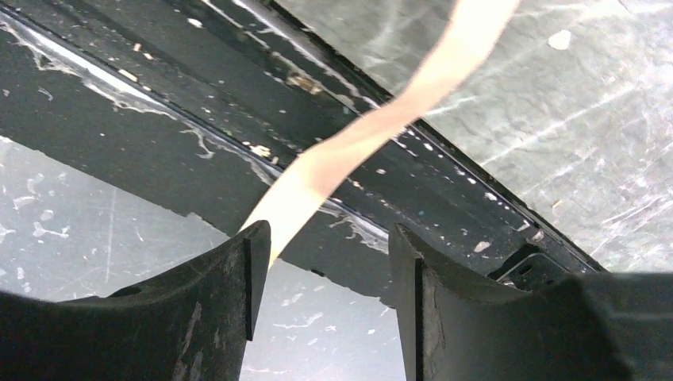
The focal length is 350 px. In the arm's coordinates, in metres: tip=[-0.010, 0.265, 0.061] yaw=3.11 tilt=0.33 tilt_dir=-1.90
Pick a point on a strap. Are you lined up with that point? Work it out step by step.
Strap: at (381, 119)
Going straight down, the gripper lands at: (323, 174)
Offset right in the image ≈ 0.031 m
Offset up in the image ≈ 0.030 m
Image right, in the arm's axes = (cos(yaw), sin(yaw)) = (cos(3.11), sin(3.11)) = (-1.000, 0.032)
Image up, in the arm's axes = (-sin(yaw), cos(yaw)) = (-0.032, -1.000)
Move = offset right × image right + offset up × image up = 0.031 × (-1.000, 0.032) + 0.030 × (-0.032, -1.000) = (-0.032, -0.029) m
Target = tip + move = (-0.010, 0.265) + (-0.032, -0.029) = (-0.042, 0.236) m
Distance to move = √((-0.032)² + (-0.029)²) = 0.043 m
Lined up (within 0.02 m)? 0.043 ≥ 0.02, so no
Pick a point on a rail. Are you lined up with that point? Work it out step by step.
Rail: at (159, 135)
Going straight down, the gripper lands at: (323, 174)
Offset right in the image ≈ -0.079 m
Offset up in the image ≈ 0.029 m
Image right, in the arm's axes = (cos(yaw), sin(yaw)) = (cos(3.11), sin(3.11)) = (-1.000, 0.032)
Image up, in the arm's axes = (-sin(yaw), cos(yaw)) = (-0.032, -1.000)
Move = offset right × image right + offset up × image up = -0.079 × (-1.000, 0.032) + 0.029 × (-0.032, -1.000) = (0.078, -0.032) m
Target = tip + move = (-0.010, 0.265) + (0.078, -0.032) = (0.068, 0.233) m
Distance to move = √(0.078² + (-0.032)²) = 0.084 m
Lined up (within 0.02 m)? 0.084 ≥ 0.02, so no
